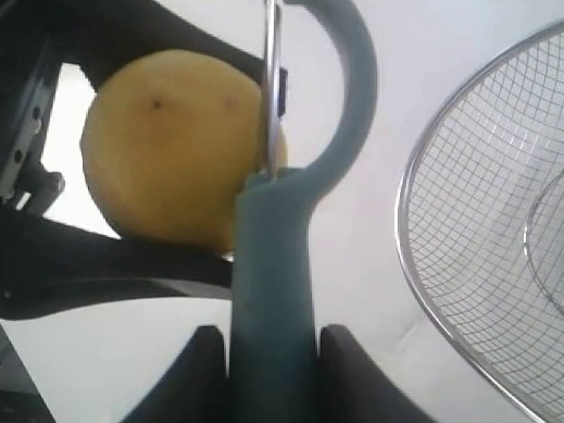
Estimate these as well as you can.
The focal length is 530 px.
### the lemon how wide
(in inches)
1.7 inches

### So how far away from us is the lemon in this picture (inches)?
4.8 inches

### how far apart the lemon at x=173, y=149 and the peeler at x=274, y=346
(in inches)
2.0 inches

